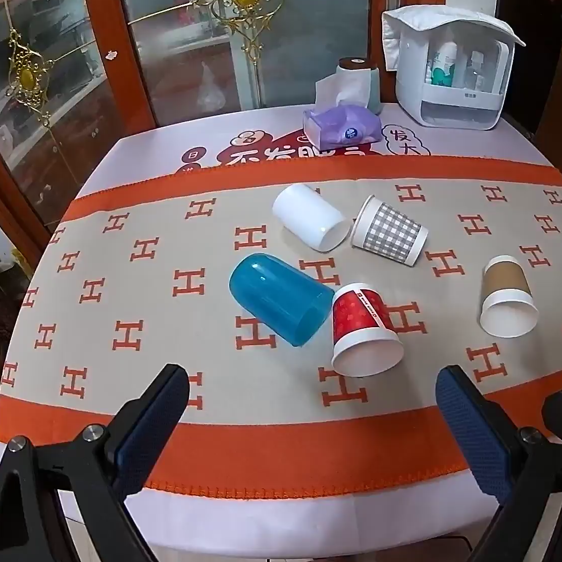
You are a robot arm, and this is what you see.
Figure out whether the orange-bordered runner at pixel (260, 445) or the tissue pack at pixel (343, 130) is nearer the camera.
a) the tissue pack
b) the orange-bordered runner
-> b) the orange-bordered runner
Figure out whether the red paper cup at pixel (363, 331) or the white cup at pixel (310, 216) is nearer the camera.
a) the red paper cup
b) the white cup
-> a) the red paper cup
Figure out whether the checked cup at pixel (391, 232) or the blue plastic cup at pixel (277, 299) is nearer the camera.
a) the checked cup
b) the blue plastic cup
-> b) the blue plastic cup
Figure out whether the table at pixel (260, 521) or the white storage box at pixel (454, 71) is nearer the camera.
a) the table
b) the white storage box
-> a) the table
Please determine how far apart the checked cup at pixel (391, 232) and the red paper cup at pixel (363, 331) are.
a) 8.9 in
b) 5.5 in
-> b) 5.5 in
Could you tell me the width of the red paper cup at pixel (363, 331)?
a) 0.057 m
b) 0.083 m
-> a) 0.057 m
